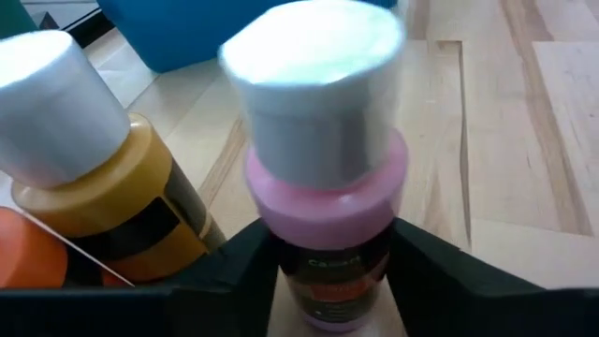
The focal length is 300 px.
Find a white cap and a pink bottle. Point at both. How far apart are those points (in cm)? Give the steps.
White cap: at (63, 116), depth ≈ 5.6 cm
Pink bottle: at (311, 60), depth ≈ 4.5 cm
Difference in the image plane ≈ 4.6 cm
Depth difference = 5.6 − 4.5 = 1.1 cm
Distance = √(difference in the image plane² + depth difference²) = √(4.6² + 1.1²) = 4.7 cm
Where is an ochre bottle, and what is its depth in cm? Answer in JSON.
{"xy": [103, 186], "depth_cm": 6.5}
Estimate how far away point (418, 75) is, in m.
0.200
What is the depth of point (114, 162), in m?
0.067
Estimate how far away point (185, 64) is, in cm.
25.2
